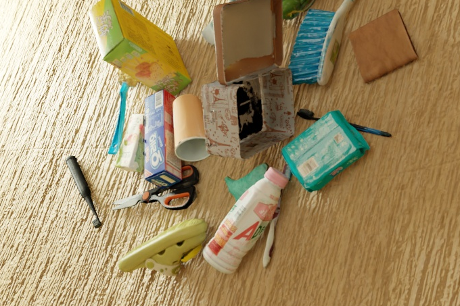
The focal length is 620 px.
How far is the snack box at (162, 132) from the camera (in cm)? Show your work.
Opposite edges: (162, 90), (162, 186)
Real size ≈ 19.7 cm
Apparent size = 186 - 90 = 96 px
Depth = focal length * real size / apparent size = 620 * 19.7 / 96 = 127.2 cm
